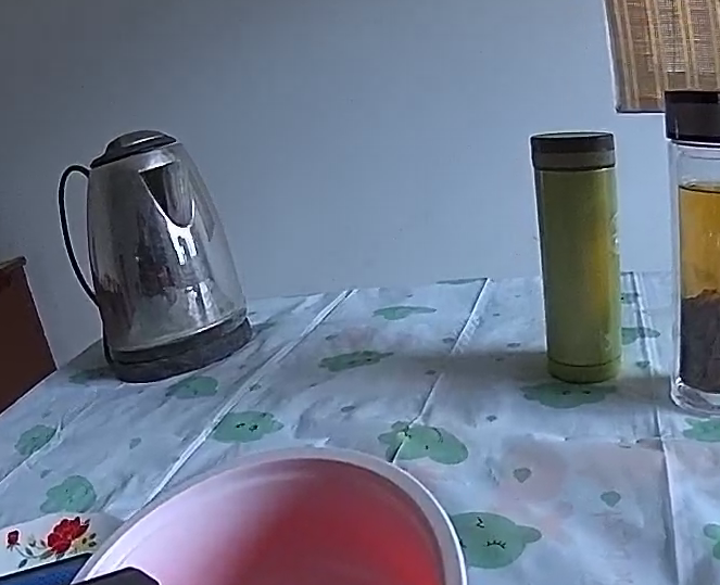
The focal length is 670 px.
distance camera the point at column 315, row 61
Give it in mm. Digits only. 1835
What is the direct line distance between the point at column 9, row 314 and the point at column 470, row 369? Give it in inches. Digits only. 90.1
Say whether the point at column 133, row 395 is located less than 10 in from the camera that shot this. no
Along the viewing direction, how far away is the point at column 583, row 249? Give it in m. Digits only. 0.457
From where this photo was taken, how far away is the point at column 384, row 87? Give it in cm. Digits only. 180.1
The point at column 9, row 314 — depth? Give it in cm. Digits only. 231.9
